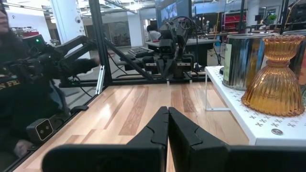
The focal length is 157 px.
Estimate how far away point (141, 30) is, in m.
4.264
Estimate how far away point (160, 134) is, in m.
0.068
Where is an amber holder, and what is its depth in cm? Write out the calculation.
Pixel: (277, 81)
Edge pixels: (272, 36), (272, 115)
Size in pixels = 115 - 36 = 79 px
Actual size: about 9.5 cm
Distance = focal length * actual size / size in pixels = 157 * 9.5 / 79 = 18.9 cm
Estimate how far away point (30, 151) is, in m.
0.362
